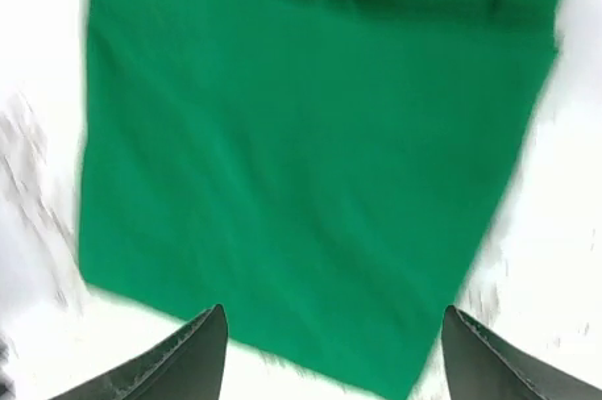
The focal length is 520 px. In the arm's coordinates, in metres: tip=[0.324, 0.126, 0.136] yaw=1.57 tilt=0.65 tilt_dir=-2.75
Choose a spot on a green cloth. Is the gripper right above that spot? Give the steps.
Green cloth: pixel (311, 100)
Where the gripper would land: (396, 236)
Gap right in the picture ≈ -0.041 m
Gap up in the picture ≈ 0.064 m
Picture right, in the arm's axes = (cos(yaw), sin(yaw)) = (cos(1.57), sin(1.57)) = (0.001, 1.000)
Picture up, in the arm's axes = (-sin(yaw), cos(yaw)) = (-1.000, 0.001)
Move = gap right × picture right + gap up × picture up = -0.041 × (0.001, 1.000) + 0.064 × (-1.000, 0.001) = (-0.064, -0.041) m
Target = tip + move = (0.324, 0.126) + (-0.064, -0.041) = (0.260, 0.085) m
Length of the move = √((-0.064)² + (-0.041)²) = 0.076 m
Lined up (within 0.02 m)? 0.076 ≥ 0.02, so no
